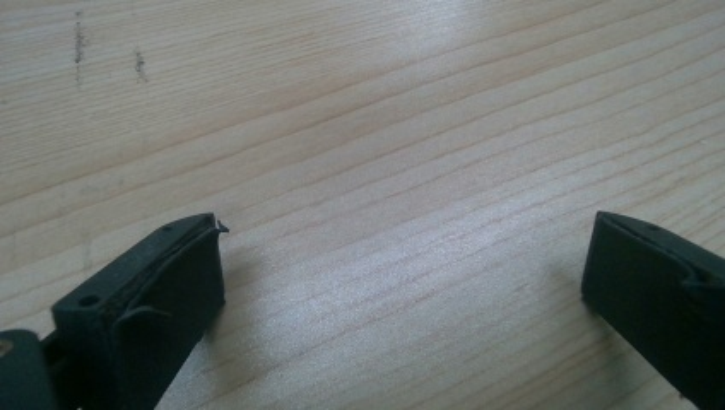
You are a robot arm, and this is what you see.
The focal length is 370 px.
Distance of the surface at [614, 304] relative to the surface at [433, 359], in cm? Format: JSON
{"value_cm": 4.2}

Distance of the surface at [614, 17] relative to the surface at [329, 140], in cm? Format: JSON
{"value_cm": 12.7}

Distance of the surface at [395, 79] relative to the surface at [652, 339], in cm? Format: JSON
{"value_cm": 10.4}

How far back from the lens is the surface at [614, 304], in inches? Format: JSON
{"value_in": 3.0}

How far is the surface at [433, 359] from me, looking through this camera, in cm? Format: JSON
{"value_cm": 9.3}

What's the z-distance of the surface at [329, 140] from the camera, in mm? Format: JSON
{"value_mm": 121}

